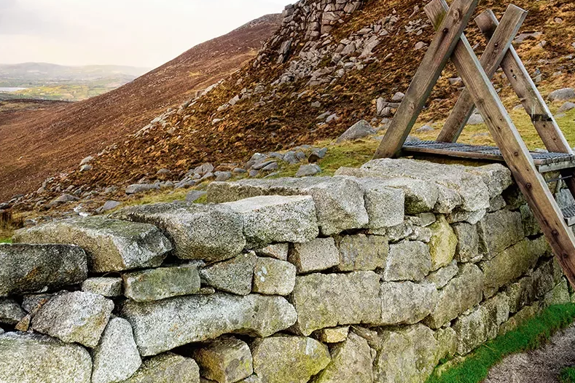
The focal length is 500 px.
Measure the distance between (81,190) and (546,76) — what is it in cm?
1544

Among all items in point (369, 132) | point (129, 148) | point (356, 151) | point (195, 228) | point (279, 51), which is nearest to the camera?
point (195, 228)

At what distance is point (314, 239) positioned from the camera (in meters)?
4.13

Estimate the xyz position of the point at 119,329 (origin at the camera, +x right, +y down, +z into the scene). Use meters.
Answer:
(-0.99, 0.80, 3.00)

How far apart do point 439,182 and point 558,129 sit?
2.11 metres

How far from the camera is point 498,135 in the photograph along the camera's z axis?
548cm

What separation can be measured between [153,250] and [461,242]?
11.4ft

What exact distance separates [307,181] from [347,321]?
4.13ft

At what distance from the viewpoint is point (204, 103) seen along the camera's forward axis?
24.4m

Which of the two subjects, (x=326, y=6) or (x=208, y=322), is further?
(x=326, y=6)

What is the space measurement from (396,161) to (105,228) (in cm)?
368

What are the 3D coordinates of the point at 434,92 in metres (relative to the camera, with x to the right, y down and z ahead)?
(4.93, -3.40, 17.04)

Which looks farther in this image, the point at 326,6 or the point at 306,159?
the point at 326,6

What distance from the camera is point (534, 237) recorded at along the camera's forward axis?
21.3 feet

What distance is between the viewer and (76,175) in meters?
19.2

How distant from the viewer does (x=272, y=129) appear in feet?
56.5

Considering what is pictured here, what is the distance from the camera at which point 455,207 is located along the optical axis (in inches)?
202

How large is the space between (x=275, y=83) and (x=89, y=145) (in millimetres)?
9981

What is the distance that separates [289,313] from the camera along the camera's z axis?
3951 mm

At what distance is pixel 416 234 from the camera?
192 inches

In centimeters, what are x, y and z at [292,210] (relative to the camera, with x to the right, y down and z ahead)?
(3, 13, 387)

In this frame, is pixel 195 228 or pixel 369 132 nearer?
pixel 195 228

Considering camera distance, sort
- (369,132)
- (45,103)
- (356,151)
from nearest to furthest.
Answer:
(356,151), (369,132), (45,103)
